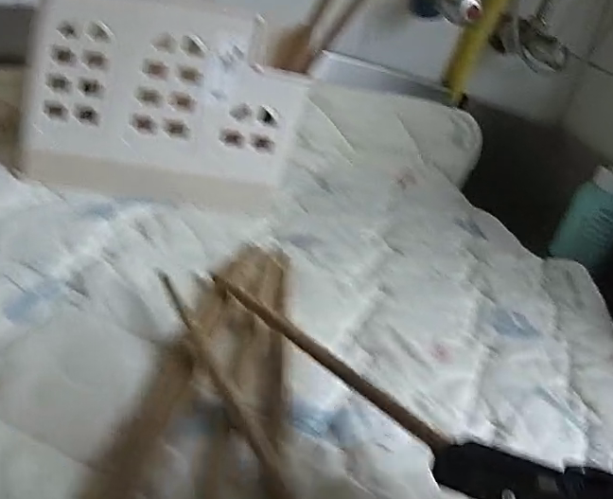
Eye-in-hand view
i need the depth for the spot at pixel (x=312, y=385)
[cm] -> 26.4
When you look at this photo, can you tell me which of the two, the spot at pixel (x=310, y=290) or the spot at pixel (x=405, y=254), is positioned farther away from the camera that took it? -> spot at pixel (x=405, y=254)
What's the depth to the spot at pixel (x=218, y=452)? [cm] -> 20.9
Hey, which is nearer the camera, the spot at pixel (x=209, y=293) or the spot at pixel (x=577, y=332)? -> spot at pixel (x=209, y=293)
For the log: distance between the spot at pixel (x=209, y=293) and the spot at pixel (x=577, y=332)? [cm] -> 29.3
